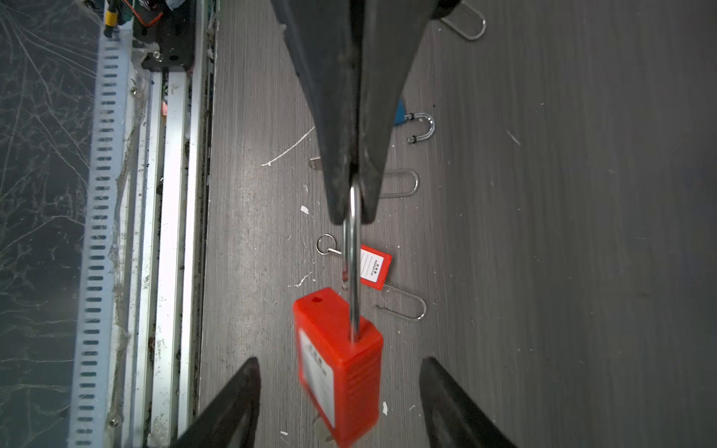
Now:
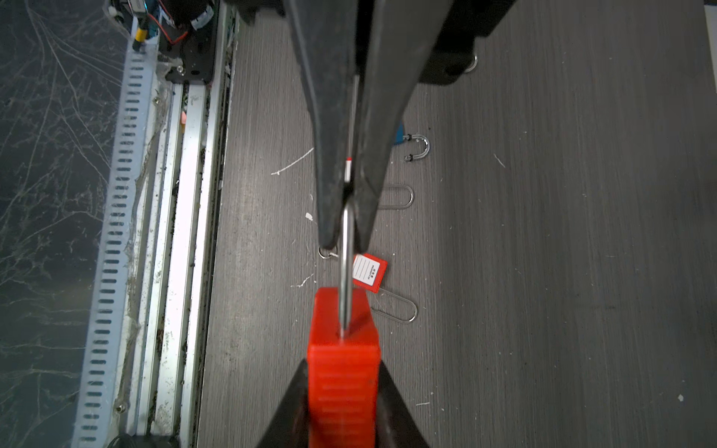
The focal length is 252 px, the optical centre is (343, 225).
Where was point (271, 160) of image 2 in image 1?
[261, 150]
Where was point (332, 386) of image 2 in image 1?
moved
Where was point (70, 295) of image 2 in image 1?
[55, 305]
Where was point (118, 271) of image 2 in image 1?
[103, 278]
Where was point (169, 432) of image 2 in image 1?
[166, 445]
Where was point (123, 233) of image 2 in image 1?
[107, 237]
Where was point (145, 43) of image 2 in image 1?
[118, 28]
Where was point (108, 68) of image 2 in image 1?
[80, 59]
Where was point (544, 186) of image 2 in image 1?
[564, 163]
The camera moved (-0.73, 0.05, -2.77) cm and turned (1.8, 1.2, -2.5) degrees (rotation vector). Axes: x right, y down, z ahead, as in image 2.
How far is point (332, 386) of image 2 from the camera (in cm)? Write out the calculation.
In image 1: it moved, so can't triangulate
Depth ~ 7.0 cm
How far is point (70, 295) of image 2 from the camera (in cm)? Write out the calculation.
In image 1: (55, 305)
Lens distortion: small
Without the rotation = (55, 305) rotated by (-1.8, -1.2, 2.5) degrees = (36, 303)
Parallax in x = 36 - 70 = -34 px
Pixels from centre = 36 - 343 = -307 px
Depth = (focal length * move right - pixels from centre * move ahead) / parallax = (252 * (-0.73) - (-307) * (-2.77)) / (-34) = (-183.96 - 850.39) / (-34) = -1034.35 / (-34) = 30.4 cm
